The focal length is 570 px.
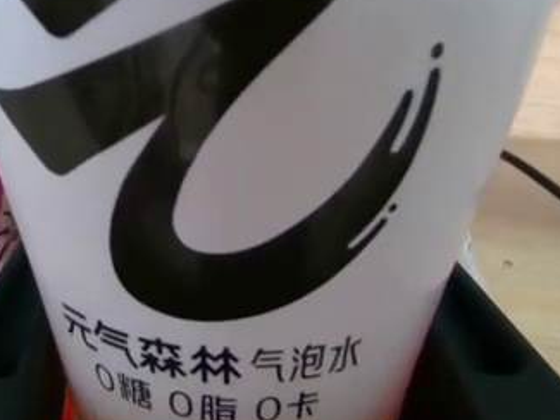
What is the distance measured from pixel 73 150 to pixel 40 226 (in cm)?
1.4

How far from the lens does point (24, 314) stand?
84mm

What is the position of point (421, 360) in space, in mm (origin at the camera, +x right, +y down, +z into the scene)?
(22, 24, 94)

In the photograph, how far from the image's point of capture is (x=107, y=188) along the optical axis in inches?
2.29

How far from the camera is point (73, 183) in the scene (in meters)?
0.059

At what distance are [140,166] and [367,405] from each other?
5.0cm

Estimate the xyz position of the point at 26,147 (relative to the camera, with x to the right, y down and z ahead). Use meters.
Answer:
(-0.028, -0.007, 0.058)

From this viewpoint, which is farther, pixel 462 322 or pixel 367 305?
pixel 462 322

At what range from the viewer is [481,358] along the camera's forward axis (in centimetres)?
8.9

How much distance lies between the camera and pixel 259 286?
0.212ft

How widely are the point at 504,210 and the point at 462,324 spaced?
23.1cm

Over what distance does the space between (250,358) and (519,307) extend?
19.8 cm

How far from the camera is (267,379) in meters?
0.072

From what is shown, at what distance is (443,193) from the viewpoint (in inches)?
2.63

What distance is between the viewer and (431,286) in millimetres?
78

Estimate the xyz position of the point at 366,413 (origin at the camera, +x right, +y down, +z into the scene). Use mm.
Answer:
(12, 30, 84)

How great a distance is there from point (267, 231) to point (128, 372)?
2.9 centimetres

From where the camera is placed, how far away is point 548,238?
0.945 feet

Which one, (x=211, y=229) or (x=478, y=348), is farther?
(x=478, y=348)
